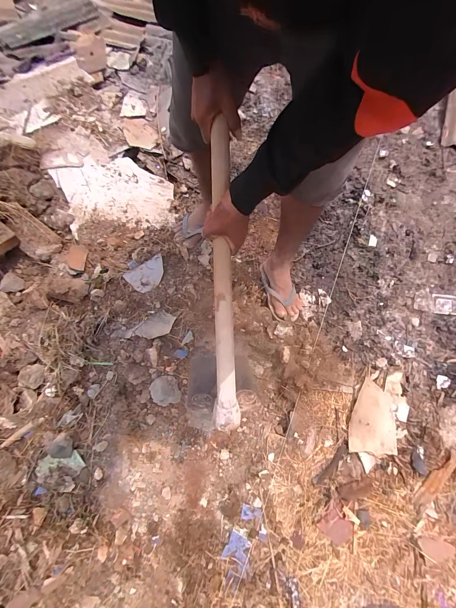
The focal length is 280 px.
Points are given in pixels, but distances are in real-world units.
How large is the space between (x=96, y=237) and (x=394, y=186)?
1257mm

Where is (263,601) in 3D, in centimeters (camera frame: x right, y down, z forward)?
(9.6, 80.3, 74.8)

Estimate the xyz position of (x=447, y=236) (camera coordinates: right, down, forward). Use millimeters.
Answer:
(916, -282, 1157)

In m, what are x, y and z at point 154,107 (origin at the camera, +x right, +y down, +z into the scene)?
(-0.355, -0.948, 1.337)

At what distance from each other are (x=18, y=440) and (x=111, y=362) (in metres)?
0.31

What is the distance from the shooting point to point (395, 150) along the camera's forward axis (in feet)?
4.24

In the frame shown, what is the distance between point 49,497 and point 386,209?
1.56m

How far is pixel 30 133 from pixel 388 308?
155.5 cm

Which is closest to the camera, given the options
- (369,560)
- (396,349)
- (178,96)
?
(178,96)

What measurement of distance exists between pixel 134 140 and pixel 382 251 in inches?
44.68

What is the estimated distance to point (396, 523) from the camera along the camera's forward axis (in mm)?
806

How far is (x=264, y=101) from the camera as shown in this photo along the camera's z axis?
1327 millimetres

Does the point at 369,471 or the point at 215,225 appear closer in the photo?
the point at 215,225

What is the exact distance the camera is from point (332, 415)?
88.9cm

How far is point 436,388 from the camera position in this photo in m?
0.93

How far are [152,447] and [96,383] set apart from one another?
0.27 meters

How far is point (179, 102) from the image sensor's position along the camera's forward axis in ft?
2.07

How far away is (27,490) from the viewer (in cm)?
75.5

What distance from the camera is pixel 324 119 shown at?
0.40 metres

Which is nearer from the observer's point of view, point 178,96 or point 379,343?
point 178,96

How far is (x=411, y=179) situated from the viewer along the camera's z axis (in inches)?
48.96

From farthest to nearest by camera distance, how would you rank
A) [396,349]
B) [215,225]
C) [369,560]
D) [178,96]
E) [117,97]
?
1. [117,97]
2. [396,349]
3. [369,560]
4. [178,96]
5. [215,225]

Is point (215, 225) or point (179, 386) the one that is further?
point (179, 386)
